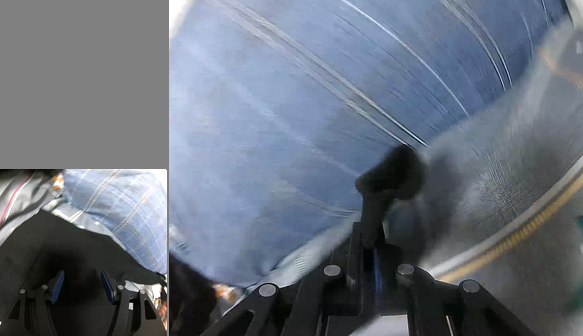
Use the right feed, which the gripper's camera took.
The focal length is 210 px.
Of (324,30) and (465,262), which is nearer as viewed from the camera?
(465,262)

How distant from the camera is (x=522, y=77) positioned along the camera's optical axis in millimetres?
188

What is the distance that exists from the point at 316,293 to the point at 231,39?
11.06 inches

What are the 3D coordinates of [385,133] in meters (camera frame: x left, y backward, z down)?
(-0.011, -0.231, -0.038)

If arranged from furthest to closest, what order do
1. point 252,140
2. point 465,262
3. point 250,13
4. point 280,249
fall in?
point 280,249
point 252,140
point 250,13
point 465,262

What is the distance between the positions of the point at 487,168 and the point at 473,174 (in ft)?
0.047

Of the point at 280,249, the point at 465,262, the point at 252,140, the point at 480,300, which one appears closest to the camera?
the point at 480,300

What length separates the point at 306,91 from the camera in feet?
0.676

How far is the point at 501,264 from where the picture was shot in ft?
0.379

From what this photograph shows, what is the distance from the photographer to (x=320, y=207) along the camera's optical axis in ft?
0.946

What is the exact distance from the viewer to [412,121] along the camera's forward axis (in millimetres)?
224

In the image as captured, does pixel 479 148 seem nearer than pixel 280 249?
Yes

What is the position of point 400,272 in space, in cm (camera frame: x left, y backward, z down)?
(-1.1, -7.6, 4.2)

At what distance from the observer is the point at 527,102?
159 mm

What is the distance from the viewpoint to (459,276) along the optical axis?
0.429ft

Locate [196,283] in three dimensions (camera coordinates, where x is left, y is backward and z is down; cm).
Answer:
(48.7, -34.4, 31.8)

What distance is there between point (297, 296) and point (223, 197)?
0.314m

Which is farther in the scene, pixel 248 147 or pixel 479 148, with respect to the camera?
pixel 248 147

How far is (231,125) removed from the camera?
0.224 meters

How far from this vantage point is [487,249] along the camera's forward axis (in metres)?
0.129

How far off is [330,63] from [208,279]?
2.102 feet

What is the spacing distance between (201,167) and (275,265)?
0.826ft

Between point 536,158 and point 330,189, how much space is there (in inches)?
9.48
